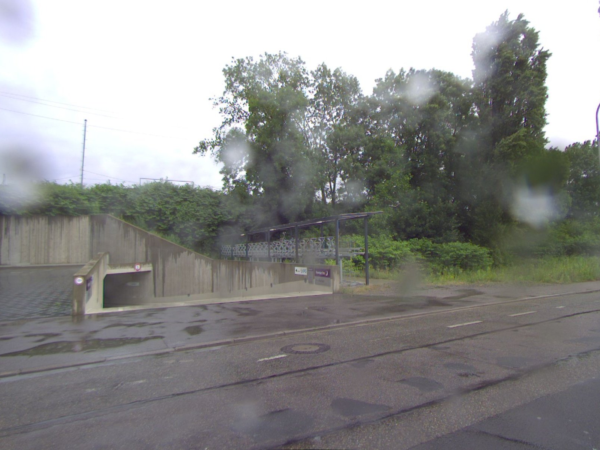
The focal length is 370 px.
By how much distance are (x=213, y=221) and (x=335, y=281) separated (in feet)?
85.7

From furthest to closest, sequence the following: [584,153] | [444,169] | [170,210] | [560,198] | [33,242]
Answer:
[584,153] → [560,198] → [444,169] → [170,210] → [33,242]

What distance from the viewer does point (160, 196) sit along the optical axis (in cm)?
3788

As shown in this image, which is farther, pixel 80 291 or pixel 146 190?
pixel 146 190

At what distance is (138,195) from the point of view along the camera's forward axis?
3796 cm

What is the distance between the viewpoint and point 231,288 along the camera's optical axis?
2585 cm

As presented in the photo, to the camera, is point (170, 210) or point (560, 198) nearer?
point (170, 210)

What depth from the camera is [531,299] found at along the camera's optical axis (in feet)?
33.4

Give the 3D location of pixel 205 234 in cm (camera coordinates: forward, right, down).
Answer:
(3690, -929, 89)

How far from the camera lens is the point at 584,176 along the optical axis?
68.3m

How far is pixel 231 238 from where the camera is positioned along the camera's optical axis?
129ft

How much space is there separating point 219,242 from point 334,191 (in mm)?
17403

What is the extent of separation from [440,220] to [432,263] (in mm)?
7938

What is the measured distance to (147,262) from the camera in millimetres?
31044

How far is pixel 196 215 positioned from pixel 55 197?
11981mm

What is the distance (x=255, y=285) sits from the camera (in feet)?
69.7

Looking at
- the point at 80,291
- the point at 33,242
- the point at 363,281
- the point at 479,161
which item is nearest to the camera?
the point at 80,291

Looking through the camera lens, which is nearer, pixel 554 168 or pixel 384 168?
pixel 384 168

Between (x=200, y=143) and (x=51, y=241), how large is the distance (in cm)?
1751

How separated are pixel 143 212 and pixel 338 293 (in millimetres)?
28805

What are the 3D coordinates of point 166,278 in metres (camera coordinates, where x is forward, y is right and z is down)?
(30.80, -10.96, 4.24)

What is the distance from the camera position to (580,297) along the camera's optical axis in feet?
32.0

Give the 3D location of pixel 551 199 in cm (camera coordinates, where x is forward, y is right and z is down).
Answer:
(5091, 3553, -342)
